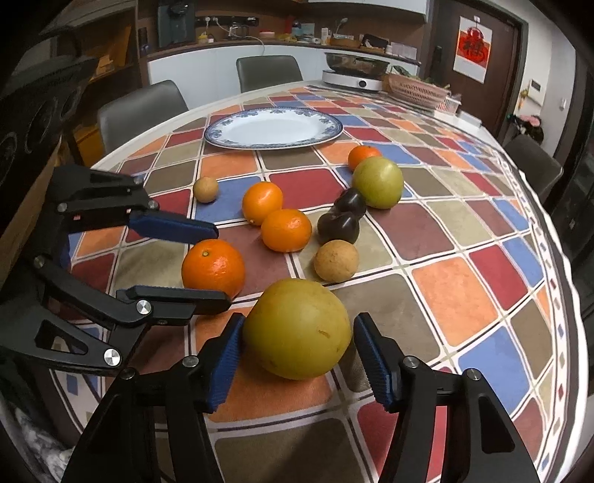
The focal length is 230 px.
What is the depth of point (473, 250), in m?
0.176
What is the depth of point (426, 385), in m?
0.059
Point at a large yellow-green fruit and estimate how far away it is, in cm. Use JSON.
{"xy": [297, 327], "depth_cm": 8.4}
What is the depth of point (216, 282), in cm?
11.7
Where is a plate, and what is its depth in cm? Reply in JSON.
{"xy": [263, 128], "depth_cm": 32.7}
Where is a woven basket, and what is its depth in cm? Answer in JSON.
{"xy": [419, 93], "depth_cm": 53.7}
